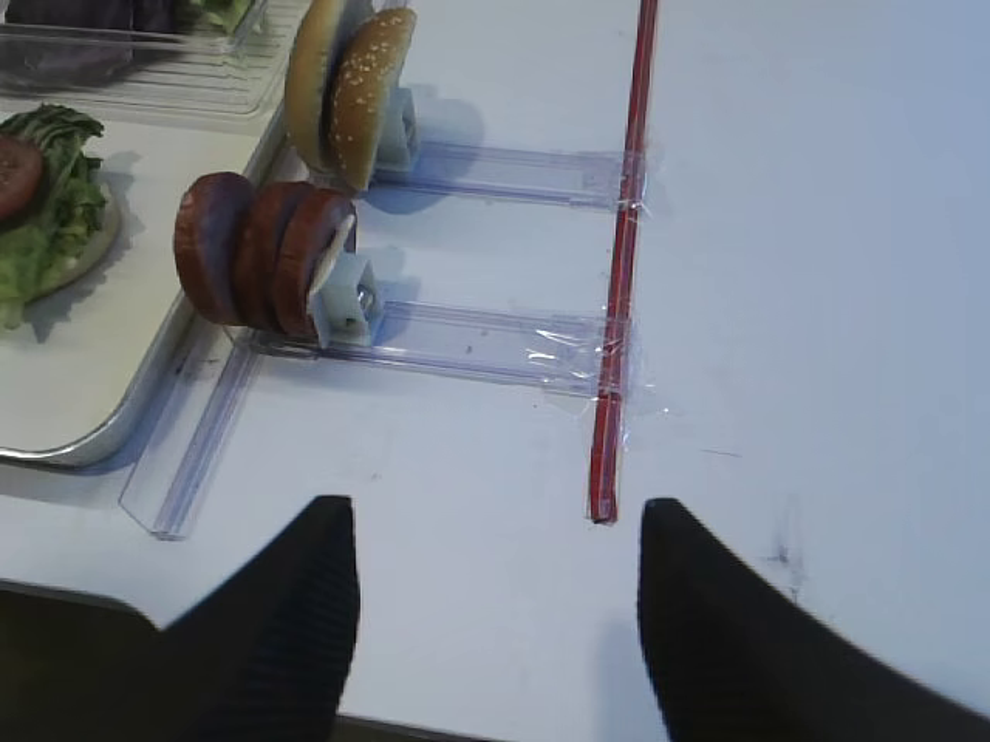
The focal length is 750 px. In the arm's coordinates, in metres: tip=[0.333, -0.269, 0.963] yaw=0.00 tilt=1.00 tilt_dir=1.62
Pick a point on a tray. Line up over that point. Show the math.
Tray: at (208, 70)
Going straight down, the gripper lands at: (526, 732)
Gap right in the image ≈ -0.187 m
Gap up in the image ≈ 0.364 m
Image right, in the arm's axes = (cos(yaw), sin(yaw)) = (cos(0.00), sin(0.00)) = (1.000, 0.000)
Image up, in the arm's axes = (-sin(yaw), cos(yaw)) = (0.000, 1.000)
Move = gap right × image right + gap up × image up = -0.187 × (1.000, 0.000) + 0.364 × (0.000, 1.000) = (-0.187, 0.364) m
Goal = tip + move = (0.333, -0.269) + (-0.187, 0.364) = (0.146, 0.095) m
Length of the move = √((-0.187)² + 0.364²) = 0.409 m
Lined up before the move (within 0.02 m)? 0.409 ≥ 0.02, so no
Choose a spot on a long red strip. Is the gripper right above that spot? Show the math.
Long red strip: at (604, 503)
Going straight down, the gripper lands at: (526, 732)
Gap right in the image ≈ 0.032 m
Gap up in the image ≈ 0.081 m
Image right, in the arm's axes = (cos(yaw), sin(yaw)) = (cos(0.00), sin(0.00)) = (1.000, 0.000)
Image up, in the arm's axes = (-sin(yaw), cos(yaw)) = (0.000, 1.000)
Move = gap right × image right + gap up × image up = 0.032 × (1.000, 0.000) + 0.081 × (0.000, 1.000) = (0.032, 0.081) m
Goal = tip + move = (0.333, -0.269) + (0.032, 0.081) = (0.365, -0.188) m
Length of the move = √(0.032² + 0.081²) = 0.087 m
Lined up (within 0.02 m)? 0.087 ≥ 0.02, so no
